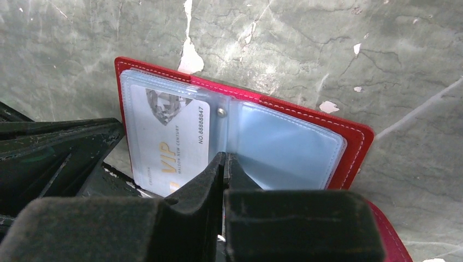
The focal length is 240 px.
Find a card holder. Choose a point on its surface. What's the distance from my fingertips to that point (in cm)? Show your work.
Where the fingertips would meet: at (226, 159), depth ~ 14.9 cm
Card holder: at (188, 122), depth ~ 14.3 cm
Forward = object depth - fingertip depth = 14.3 - 14.9 = -0.6 cm
Right of the fingertips ~ -2.3 cm
Down from the fingertips ~ -2.3 cm
Straight-line distance = sqrt(forward**2 + right**2 + down**2) = sqrt((-0.6)**2 + (-2.3)**2 + (-2.3)**2) = 3.3 cm
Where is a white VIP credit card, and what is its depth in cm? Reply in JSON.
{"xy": [169, 133], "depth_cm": 15.2}
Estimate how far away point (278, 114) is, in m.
0.124
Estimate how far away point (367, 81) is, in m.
0.104
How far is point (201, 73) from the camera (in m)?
0.138
